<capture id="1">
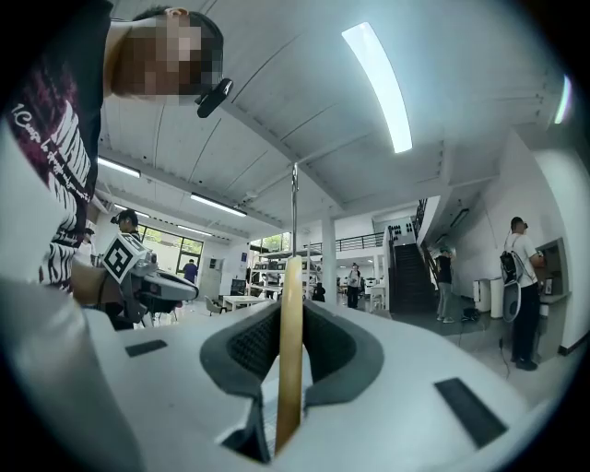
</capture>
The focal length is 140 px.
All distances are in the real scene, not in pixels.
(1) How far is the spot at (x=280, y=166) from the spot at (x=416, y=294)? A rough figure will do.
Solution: roughly 5.1 metres
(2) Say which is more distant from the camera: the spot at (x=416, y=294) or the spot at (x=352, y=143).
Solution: the spot at (x=416, y=294)
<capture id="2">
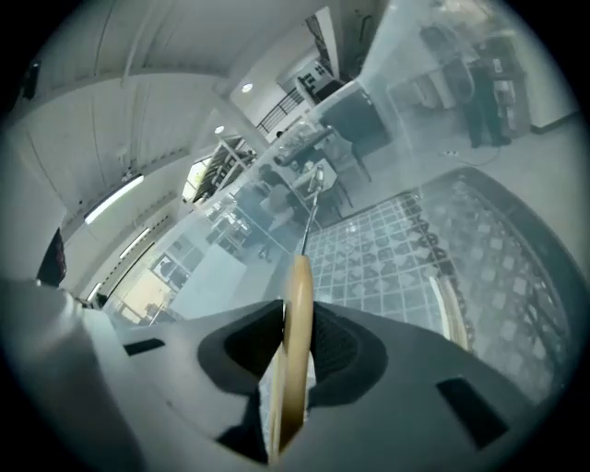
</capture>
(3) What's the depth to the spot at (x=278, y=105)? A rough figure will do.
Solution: roughly 5.3 metres
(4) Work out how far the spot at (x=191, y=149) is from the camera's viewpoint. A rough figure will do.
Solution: roughly 2.5 metres
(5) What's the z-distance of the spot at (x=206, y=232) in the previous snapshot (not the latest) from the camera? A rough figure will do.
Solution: roughly 4.6 metres
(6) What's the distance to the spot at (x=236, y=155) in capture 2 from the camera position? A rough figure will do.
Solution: roughly 1.9 metres
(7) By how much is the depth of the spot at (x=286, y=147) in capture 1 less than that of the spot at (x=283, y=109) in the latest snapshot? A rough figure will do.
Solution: 3.8 metres
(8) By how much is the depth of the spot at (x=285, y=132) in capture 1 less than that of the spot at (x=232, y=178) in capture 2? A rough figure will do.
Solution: 1.0 metres
